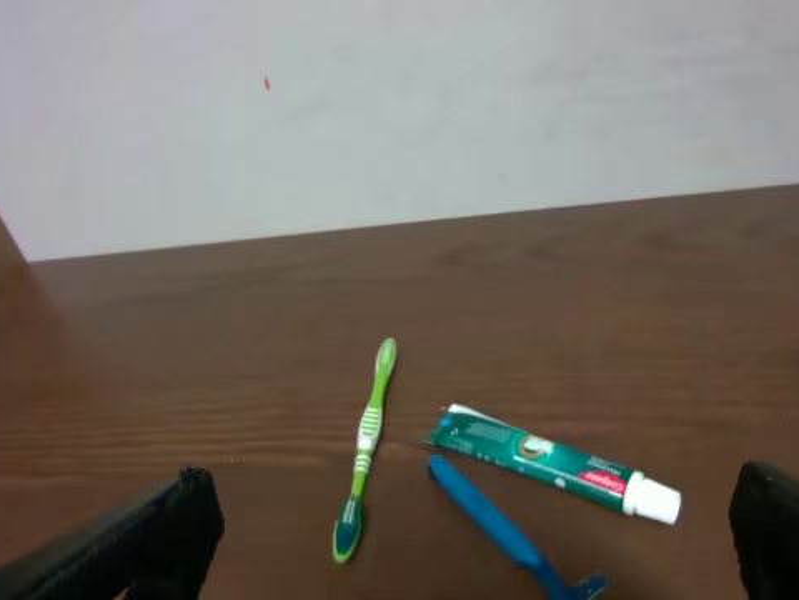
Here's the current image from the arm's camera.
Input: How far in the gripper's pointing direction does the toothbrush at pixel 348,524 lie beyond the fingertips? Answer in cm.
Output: 12.6cm
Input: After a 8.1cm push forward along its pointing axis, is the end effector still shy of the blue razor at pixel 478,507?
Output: yes
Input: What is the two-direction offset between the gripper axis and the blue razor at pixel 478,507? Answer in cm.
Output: right: 0.9cm / down: 13.8cm
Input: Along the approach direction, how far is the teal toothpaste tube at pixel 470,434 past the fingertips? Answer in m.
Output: 0.178m
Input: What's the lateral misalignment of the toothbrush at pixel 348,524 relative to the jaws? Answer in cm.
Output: left: 5.7cm
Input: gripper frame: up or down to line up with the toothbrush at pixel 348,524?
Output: down
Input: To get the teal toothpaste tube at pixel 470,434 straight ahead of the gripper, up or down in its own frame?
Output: down
